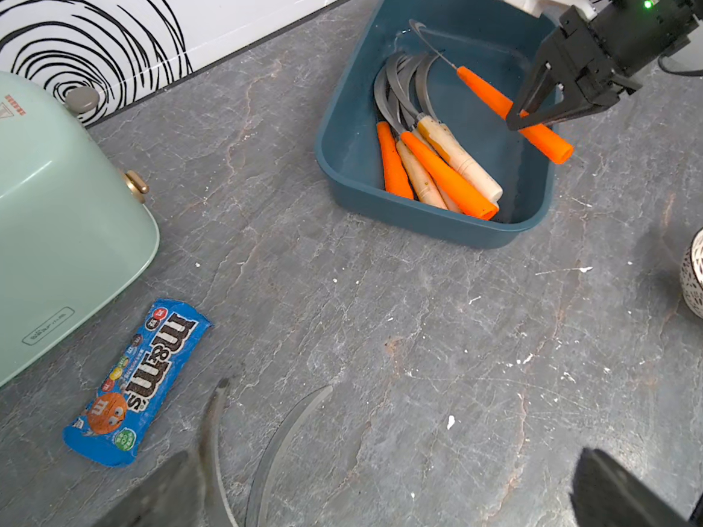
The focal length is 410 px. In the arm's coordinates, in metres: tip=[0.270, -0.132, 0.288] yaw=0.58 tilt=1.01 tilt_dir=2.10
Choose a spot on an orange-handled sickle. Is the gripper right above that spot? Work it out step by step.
Orange-handled sickle: at (396, 177)
Spot straight below the gripper: (362, 484)
Offset right in the image ≈ 0.032 m
Offset up in the image ≈ 0.285 m
Image right, in the arm's axes = (cos(yaw), sin(yaw)) = (cos(0.58), sin(0.58)) = (0.836, 0.548)
Image up, in the arm's axes = (-sin(yaw), cos(yaw)) = (-0.548, 0.836)
Move = offset right × image right + offset up × image up = 0.032 × (0.836, 0.548) + 0.285 × (-0.548, 0.836) = (-0.129, 0.256) m
Goal = tip + move = (0.270, -0.132) + (-0.129, 0.256) = (0.141, 0.124) m
Distance to move = √((-0.129)² + 0.256²) = 0.287 m
Lined up (within 0.02 m)? 0.287 ≥ 0.02, so no
